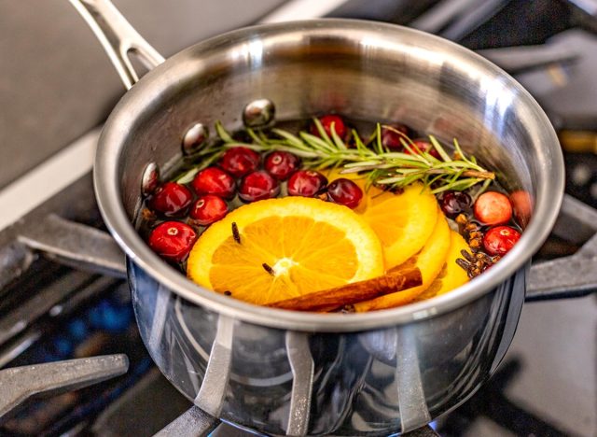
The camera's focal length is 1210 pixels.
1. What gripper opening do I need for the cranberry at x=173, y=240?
1.5 centimetres
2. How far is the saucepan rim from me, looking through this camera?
38.6 centimetres
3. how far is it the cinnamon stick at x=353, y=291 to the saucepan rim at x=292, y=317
5.5 centimetres
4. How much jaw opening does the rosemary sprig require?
2.5 centimetres
